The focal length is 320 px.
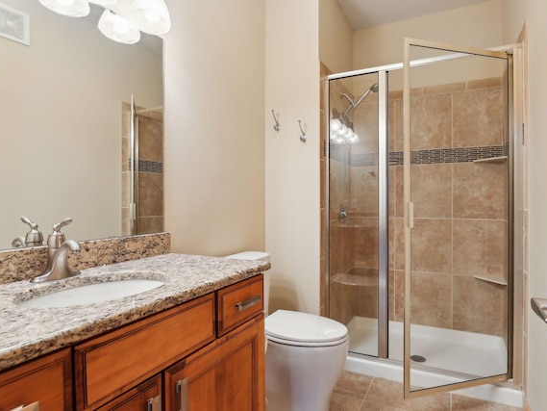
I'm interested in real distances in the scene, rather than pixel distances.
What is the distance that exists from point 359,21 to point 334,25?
0.50 meters

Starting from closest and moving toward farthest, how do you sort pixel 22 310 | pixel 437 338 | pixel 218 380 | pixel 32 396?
pixel 32 396 → pixel 22 310 → pixel 218 380 → pixel 437 338

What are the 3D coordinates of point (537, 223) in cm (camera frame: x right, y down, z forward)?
(125, 9, 147)

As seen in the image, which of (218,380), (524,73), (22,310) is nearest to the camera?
(22,310)

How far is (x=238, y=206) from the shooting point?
2.05 metres

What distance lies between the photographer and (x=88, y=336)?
61cm

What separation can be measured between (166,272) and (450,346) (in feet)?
6.58

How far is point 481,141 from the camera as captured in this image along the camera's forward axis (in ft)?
6.73

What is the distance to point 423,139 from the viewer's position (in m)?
2.13

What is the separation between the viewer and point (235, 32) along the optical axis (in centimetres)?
201

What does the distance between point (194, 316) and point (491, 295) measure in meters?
2.01

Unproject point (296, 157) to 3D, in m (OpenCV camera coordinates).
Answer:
(0.16, -0.33, 2.21)

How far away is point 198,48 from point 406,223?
146 centimetres

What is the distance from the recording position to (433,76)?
2.02 metres

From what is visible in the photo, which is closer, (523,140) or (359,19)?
(523,140)

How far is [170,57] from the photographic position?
155cm

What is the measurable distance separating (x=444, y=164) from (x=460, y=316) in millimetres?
1051

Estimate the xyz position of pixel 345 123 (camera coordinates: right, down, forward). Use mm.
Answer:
(533, -602, 2337)

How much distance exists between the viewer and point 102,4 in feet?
4.04

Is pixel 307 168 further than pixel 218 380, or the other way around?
pixel 307 168

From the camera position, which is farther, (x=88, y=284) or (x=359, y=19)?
(x=359, y=19)

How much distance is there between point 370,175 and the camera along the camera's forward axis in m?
2.28

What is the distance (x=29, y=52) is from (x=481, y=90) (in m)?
2.32
